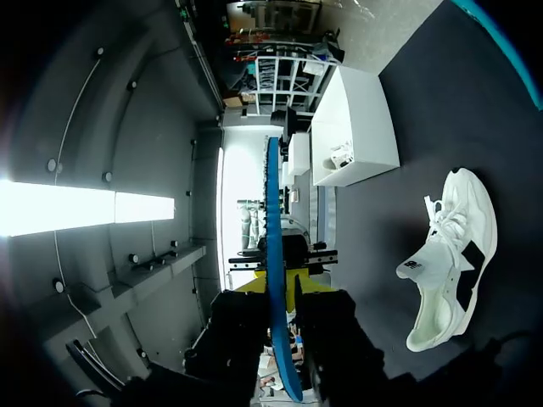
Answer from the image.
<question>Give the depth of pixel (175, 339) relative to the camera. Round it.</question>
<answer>108 in</answer>
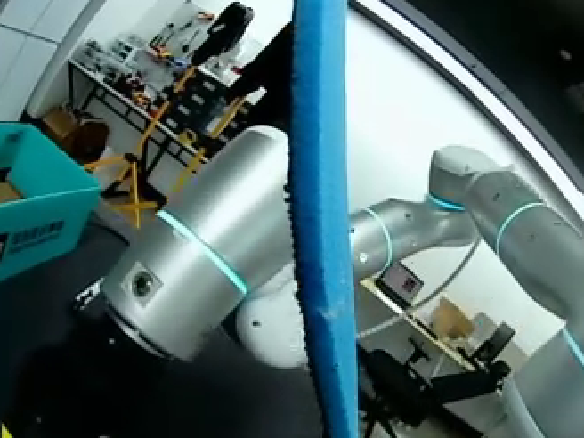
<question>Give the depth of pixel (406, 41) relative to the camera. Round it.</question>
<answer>117 in</answer>
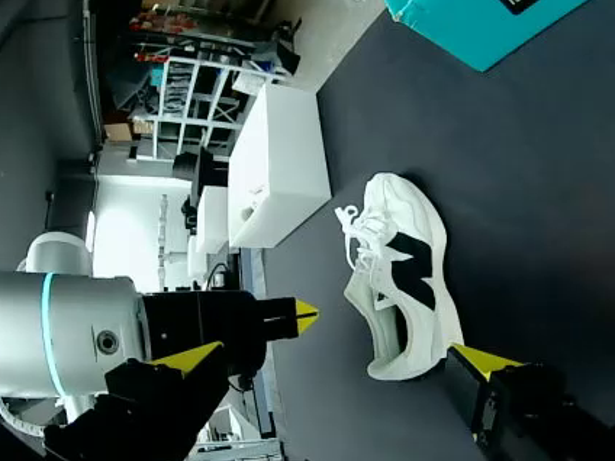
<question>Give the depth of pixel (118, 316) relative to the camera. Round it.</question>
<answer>7 in</answer>
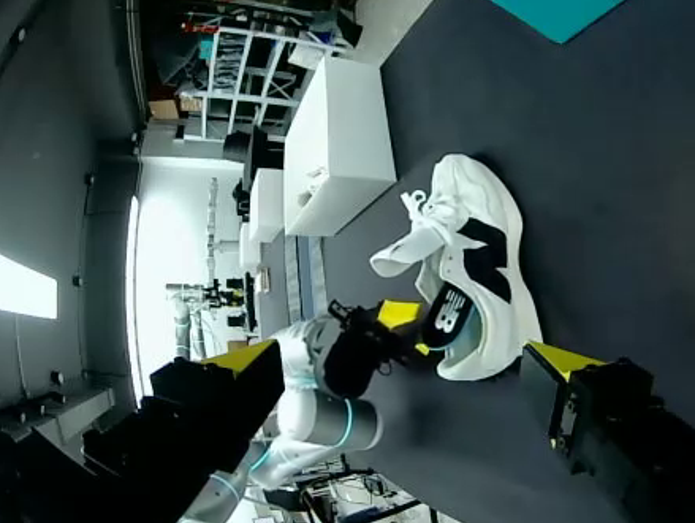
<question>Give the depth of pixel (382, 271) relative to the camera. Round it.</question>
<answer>15 in</answer>
